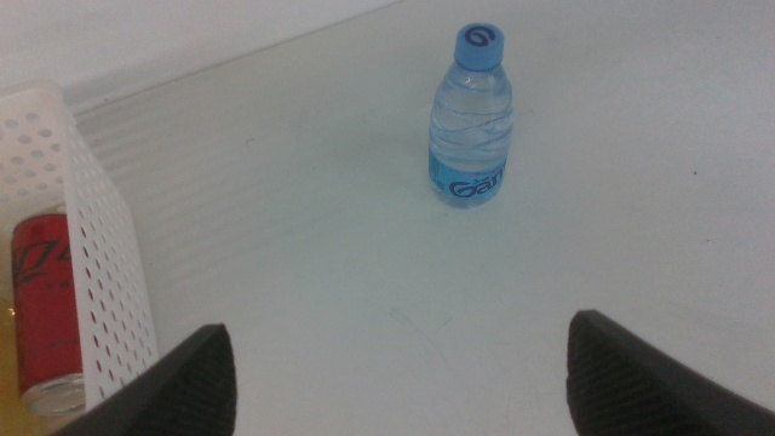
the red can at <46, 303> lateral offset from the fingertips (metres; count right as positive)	-0.24
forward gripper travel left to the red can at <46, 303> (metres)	0.23
